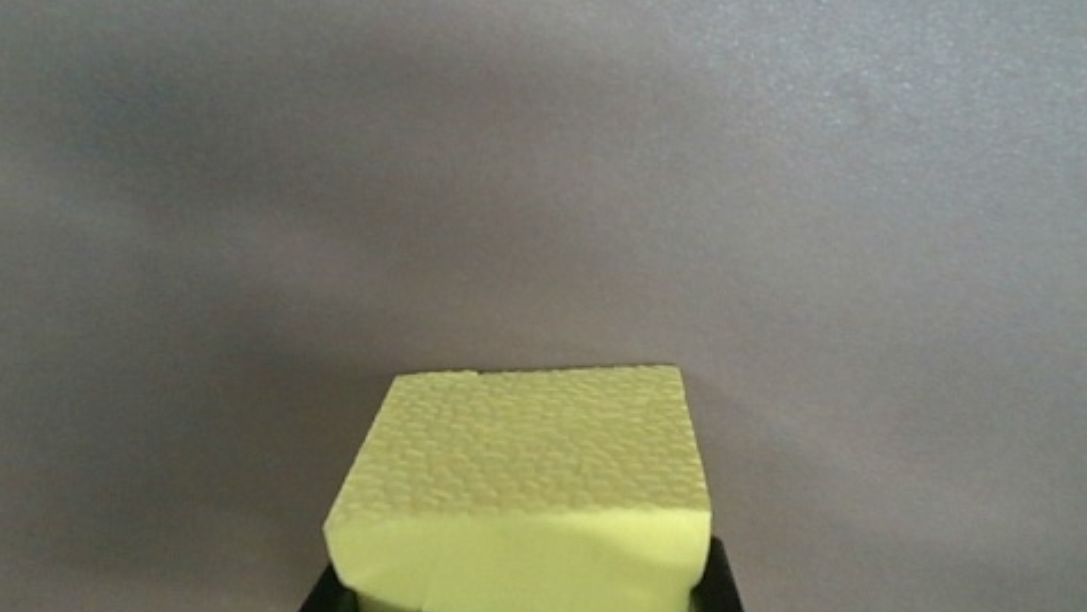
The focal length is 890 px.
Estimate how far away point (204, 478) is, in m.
0.193
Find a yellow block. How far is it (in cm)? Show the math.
Pixel: (521, 517)
Endpoints: (348, 583), (693, 583)
Span in the image = 693 - 348 = 345 px
Physical span ≈ 5.3 cm
Distance = focal length * physical span / span in the image = 890 * 5.3 / 345 = 13.7 cm
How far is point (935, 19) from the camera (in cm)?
17.2
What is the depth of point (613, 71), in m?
0.174
